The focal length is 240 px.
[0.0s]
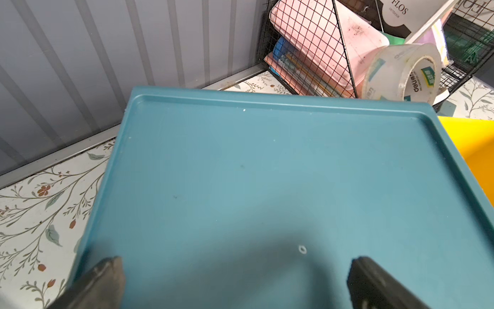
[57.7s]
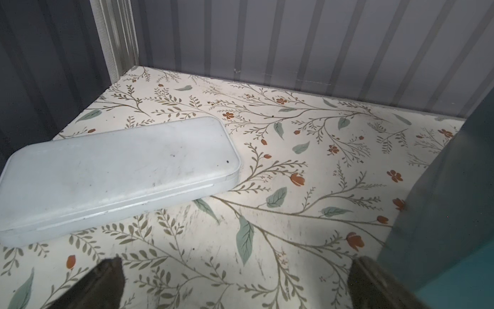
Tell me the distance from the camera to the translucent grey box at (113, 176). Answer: 0.203 m.
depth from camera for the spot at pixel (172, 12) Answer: 0.373 m.
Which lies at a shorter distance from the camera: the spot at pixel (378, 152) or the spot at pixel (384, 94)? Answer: The spot at pixel (378, 152).
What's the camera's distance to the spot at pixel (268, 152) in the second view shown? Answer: 0.290 m.
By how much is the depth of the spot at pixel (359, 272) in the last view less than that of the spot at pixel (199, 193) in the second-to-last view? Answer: 0.024 m.
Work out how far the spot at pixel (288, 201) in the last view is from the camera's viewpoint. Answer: 0.247 m.
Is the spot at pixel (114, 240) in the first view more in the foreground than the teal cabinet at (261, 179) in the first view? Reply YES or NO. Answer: YES.
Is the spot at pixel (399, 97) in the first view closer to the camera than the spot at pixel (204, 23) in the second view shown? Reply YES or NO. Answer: YES.
